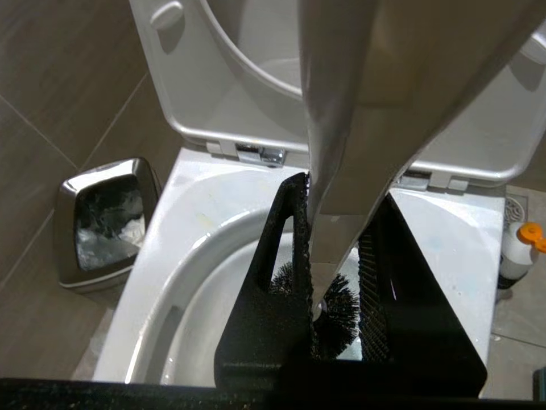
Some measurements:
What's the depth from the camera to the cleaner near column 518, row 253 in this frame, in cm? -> 53.0 cm
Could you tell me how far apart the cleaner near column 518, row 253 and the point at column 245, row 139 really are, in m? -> 0.442 m
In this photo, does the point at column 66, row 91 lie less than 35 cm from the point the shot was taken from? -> no
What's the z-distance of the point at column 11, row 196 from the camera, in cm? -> 60.3 cm
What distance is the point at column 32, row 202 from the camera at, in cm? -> 63.7 cm
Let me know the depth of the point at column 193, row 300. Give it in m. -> 0.464 m
